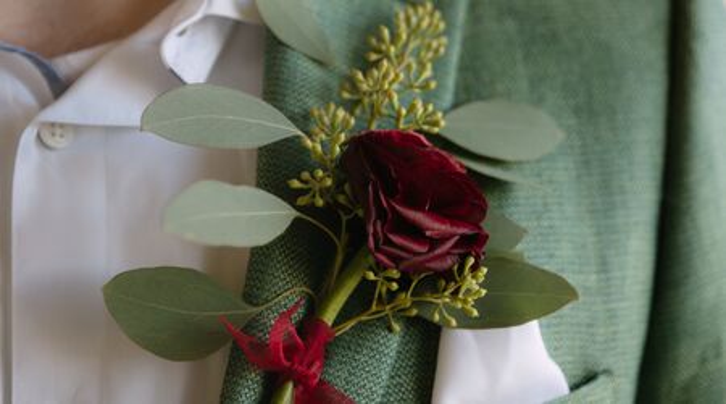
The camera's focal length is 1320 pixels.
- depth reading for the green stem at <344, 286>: 40 cm
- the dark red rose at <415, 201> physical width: 3 cm
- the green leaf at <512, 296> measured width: 2 cm
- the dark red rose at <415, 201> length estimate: 5 cm
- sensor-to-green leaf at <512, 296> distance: 40 cm
